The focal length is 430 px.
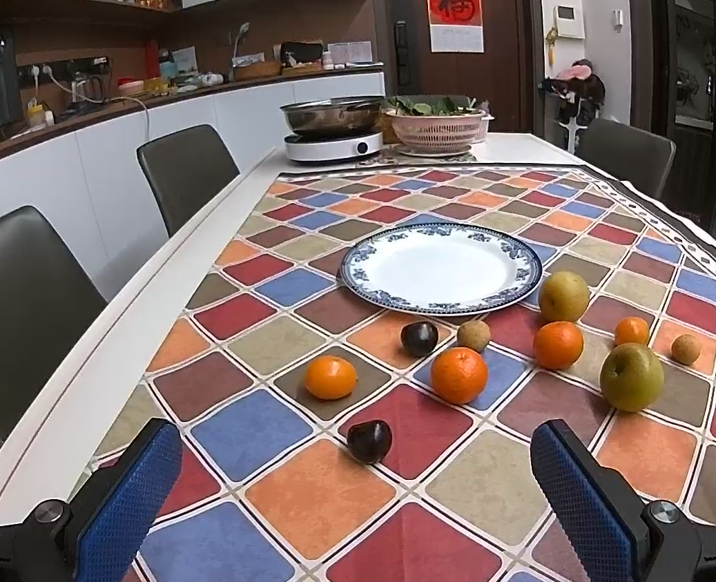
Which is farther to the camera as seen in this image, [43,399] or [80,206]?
[80,206]

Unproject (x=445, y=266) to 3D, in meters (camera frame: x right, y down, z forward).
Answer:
(0.098, -0.028, 0.470)

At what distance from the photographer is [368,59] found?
211.6 cm

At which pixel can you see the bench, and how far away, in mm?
(99, 379), 338 mm

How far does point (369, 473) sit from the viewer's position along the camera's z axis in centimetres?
24.3

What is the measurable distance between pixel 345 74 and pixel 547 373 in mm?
2031

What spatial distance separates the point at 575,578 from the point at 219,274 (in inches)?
18.88

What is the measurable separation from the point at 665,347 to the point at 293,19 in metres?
2.42

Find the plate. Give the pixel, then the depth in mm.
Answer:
(441, 268), 467 mm

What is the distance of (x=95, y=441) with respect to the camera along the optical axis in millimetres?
269

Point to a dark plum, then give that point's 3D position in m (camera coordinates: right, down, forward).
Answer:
(369, 441), at (0.007, 0.090, 0.243)

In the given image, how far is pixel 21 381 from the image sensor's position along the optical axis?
0.58 m

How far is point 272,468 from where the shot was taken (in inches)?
9.84

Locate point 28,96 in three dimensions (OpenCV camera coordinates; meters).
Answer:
(-1.205, -0.726, 1.085)

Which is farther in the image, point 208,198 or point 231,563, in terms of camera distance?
point 208,198

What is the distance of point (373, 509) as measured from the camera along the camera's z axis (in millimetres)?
219

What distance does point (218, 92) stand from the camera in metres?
1.97

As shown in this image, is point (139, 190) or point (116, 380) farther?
point (139, 190)

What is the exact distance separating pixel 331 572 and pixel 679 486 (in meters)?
0.22

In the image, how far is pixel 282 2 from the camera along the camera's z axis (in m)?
1.97
